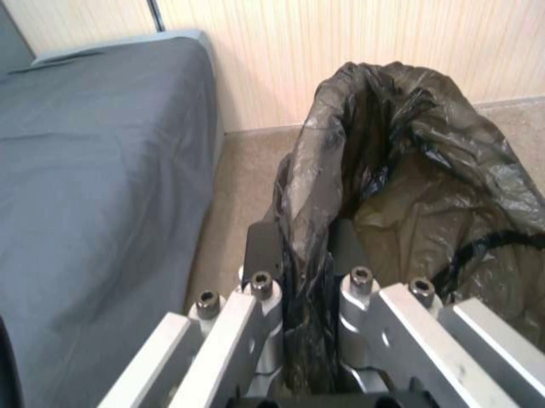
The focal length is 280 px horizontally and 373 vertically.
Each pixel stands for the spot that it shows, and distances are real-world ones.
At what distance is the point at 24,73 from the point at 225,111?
1.796 feet

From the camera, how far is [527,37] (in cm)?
66.2

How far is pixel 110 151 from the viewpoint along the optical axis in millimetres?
450

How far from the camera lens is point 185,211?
0.545 metres

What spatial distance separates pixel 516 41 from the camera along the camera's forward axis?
0.671 metres

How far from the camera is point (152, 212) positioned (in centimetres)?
45.1

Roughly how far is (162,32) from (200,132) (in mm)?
312

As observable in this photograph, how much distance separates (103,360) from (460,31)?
0.887 meters

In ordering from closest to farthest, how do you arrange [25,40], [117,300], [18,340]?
[18,340] < [117,300] < [25,40]

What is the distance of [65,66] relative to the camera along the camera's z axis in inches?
28.65

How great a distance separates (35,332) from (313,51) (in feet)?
2.377

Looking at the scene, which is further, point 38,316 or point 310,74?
point 310,74

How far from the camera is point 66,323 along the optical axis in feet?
1.081

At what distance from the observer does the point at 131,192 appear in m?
0.416

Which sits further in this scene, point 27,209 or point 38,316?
point 27,209

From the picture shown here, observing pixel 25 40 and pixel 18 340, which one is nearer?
pixel 18 340

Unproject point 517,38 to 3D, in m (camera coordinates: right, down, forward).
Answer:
(0.594, -0.309, 0.665)

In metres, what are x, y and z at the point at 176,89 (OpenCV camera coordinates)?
(-0.197, -0.184, 0.574)

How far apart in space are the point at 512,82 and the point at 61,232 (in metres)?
1.026

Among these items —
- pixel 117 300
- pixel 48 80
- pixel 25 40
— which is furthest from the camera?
pixel 25 40

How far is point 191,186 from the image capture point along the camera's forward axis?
57.6cm

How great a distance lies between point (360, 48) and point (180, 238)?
0.582m

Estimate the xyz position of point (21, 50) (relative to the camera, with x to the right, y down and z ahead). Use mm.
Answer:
(-737, -350, 812)
